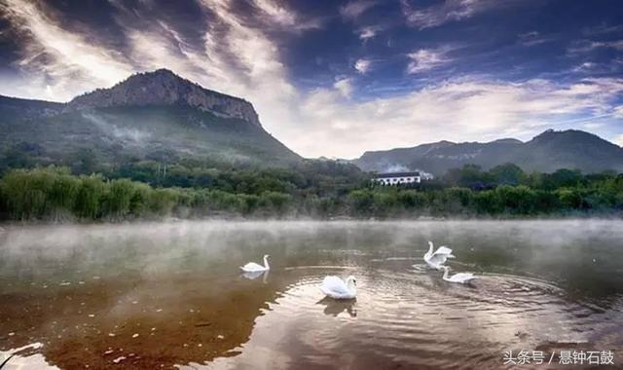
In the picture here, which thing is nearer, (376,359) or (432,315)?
(376,359)

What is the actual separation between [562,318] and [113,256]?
73.2 feet

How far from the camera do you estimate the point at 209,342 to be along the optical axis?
8516 mm

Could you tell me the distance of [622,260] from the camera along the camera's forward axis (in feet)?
69.6

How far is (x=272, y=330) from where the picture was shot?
9344mm

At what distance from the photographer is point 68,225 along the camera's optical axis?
151 ft

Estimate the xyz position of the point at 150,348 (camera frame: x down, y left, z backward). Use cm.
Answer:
(328, 324, -805)

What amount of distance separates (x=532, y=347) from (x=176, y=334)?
7.59 meters

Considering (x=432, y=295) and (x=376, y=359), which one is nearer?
(x=376, y=359)

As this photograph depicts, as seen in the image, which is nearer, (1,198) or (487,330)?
(487,330)

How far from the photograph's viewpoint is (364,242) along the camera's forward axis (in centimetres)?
3192

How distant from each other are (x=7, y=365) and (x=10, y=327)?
8.53 ft

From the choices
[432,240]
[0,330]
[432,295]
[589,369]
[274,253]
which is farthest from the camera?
[432,240]

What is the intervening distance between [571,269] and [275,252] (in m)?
15.9

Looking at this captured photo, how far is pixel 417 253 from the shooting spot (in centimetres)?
2373

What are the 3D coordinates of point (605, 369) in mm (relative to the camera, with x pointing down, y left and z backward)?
(3306, -5277, -7180)

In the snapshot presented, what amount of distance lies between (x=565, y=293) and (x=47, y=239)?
37.4m

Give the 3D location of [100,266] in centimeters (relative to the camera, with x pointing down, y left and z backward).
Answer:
(393, 1020, -1939)

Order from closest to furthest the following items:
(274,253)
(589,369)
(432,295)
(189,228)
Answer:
(589,369) < (432,295) < (274,253) < (189,228)

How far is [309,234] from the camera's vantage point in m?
43.1

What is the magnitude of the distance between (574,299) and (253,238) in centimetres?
2961

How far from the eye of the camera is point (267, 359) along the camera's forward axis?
7.67m

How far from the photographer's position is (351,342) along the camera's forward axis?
852 cm
